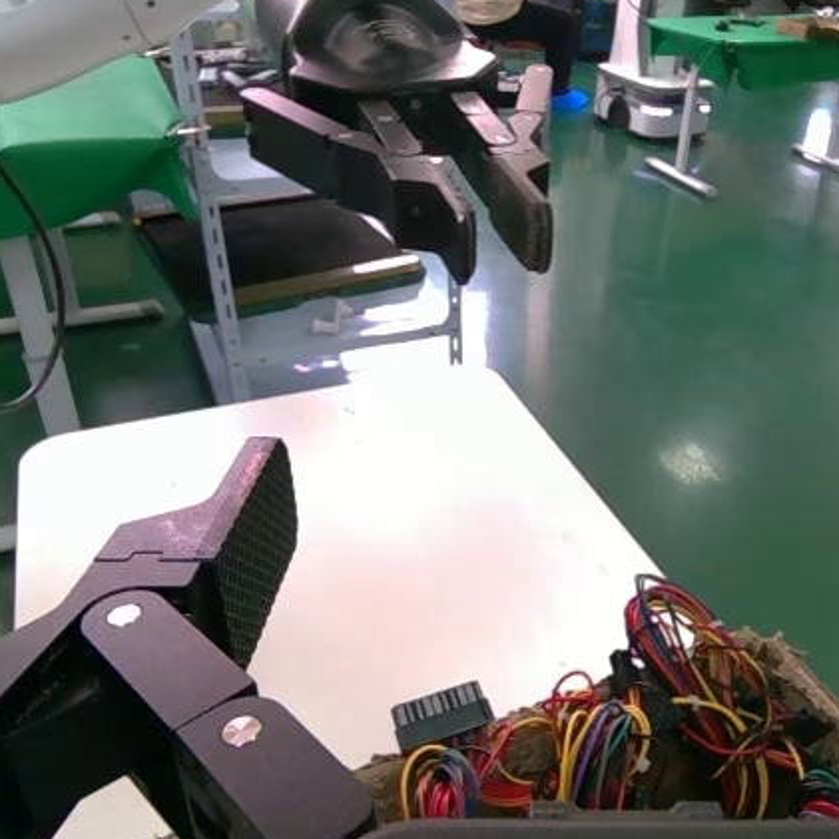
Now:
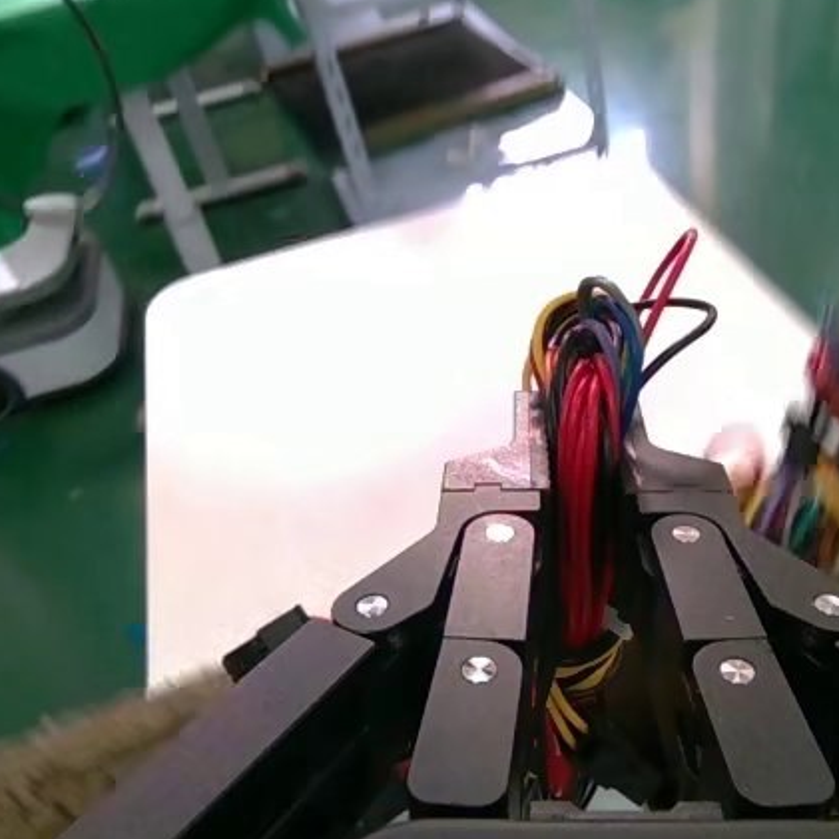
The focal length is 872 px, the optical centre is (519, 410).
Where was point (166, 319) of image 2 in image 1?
[38, 469]
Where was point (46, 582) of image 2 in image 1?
out of view
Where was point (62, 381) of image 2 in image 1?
out of view
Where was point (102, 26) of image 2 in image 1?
out of view
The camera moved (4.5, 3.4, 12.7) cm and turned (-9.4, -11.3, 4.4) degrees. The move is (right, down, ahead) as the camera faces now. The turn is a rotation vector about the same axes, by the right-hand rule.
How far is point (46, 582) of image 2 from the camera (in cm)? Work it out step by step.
Match in image 1: out of view, so can't triangulate
Depth by eye ≈ 168.1 cm
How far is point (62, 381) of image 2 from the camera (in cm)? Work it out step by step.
Match in image 1: out of view, so can't triangulate
Depth by eye ≈ 202.0 cm
